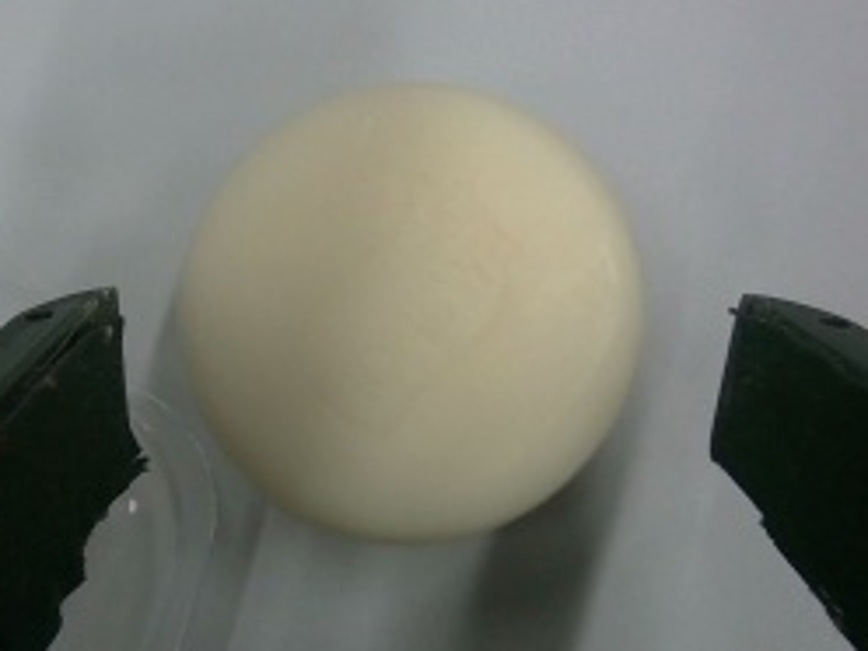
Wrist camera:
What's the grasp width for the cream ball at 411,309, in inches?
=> 2.4 in
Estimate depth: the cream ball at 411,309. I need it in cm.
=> 10.0 cm
